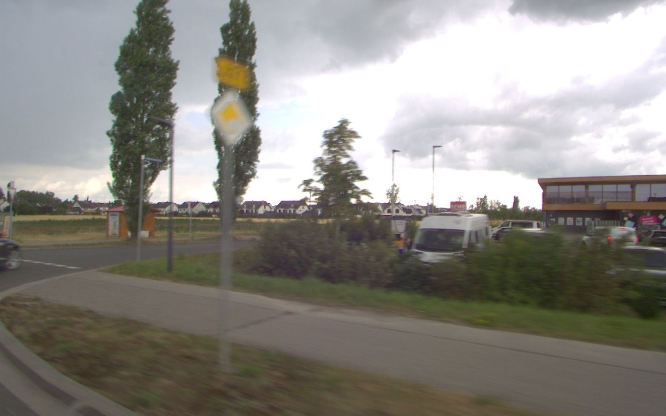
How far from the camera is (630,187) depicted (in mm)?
59120

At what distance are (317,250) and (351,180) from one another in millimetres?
3578

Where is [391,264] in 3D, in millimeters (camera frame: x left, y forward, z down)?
(-1920, 13172, 1784)

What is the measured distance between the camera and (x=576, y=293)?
345 inches

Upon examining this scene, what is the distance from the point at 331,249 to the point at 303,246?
39.6 inches

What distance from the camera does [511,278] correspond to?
29.1 feet

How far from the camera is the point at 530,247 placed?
30.3ft

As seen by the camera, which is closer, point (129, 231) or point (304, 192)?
point (304, 192)

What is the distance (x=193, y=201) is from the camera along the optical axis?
27012 millimetres

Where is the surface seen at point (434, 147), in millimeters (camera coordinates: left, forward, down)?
(-8801, 35094, -5052)

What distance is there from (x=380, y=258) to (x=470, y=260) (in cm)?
251

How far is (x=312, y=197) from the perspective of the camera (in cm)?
1403

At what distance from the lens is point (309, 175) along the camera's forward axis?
14.3m

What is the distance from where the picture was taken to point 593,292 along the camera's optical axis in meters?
8.94

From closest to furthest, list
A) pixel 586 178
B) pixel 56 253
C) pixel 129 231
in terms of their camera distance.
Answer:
pixel 56 253 → pixel 129 231 → pixel 586 178

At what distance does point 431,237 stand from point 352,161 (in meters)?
4.51

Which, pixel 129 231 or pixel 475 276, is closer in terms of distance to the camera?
pixel 475 276

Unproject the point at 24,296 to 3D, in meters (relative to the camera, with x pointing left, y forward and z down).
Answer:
(5.73, 7.50, 1.58)

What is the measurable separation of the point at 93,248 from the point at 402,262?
52.3ft

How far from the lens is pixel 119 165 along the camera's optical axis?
2402 centimetres

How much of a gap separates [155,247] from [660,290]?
20.9m

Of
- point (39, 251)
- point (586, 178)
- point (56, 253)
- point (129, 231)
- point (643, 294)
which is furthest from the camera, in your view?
point (586, 178)

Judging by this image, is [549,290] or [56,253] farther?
[56,253]
